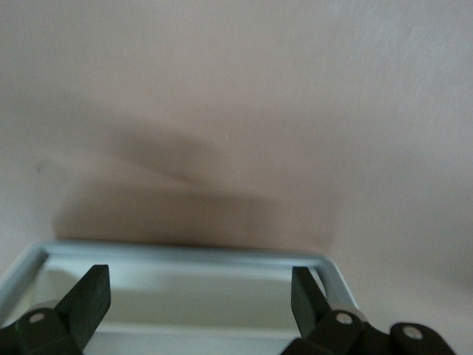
**Estimate the straight-line distance from the gripper tips to the white drawer tray @ (x=187, y=253).**
127 millimeters

